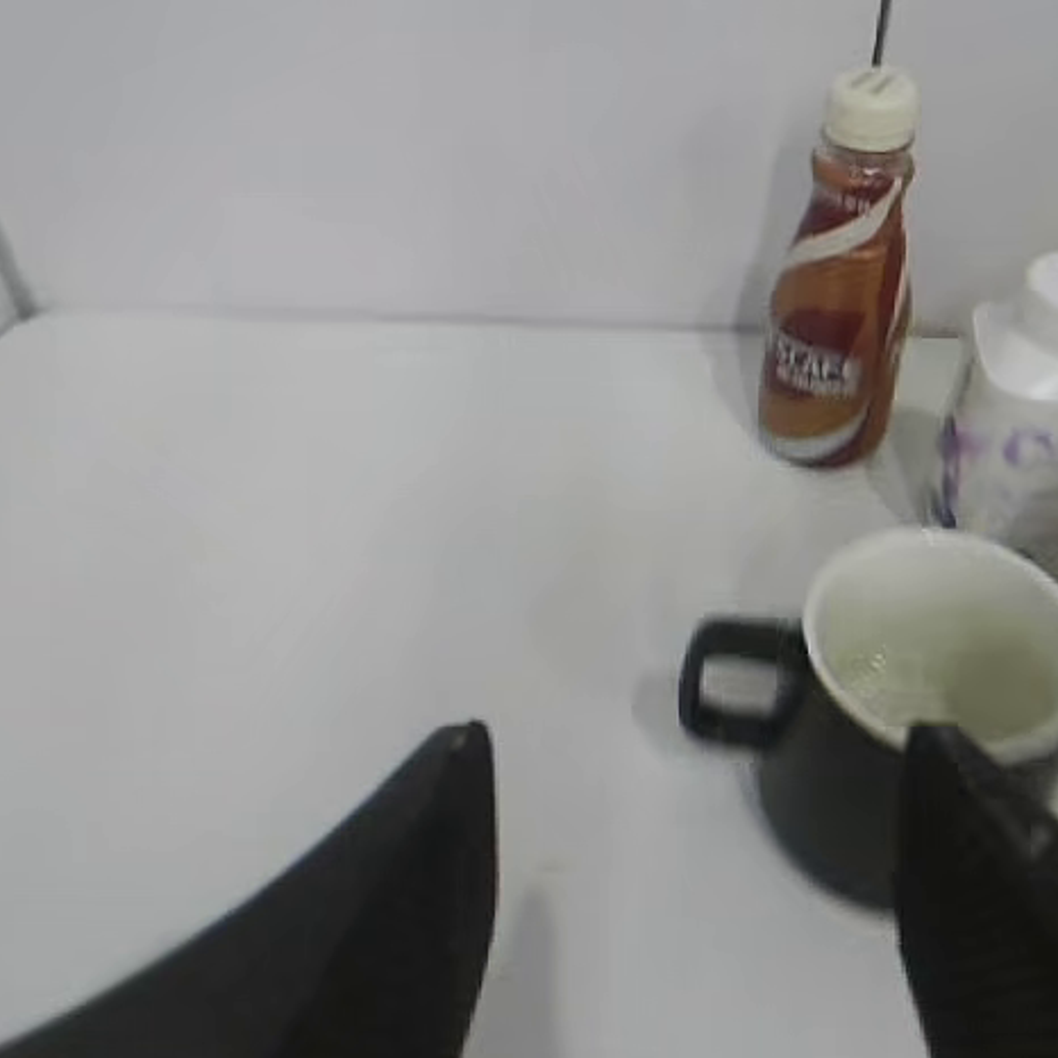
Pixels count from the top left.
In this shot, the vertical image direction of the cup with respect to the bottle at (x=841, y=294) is down.
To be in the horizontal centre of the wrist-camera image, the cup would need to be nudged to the left.
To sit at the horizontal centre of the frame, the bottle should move left.
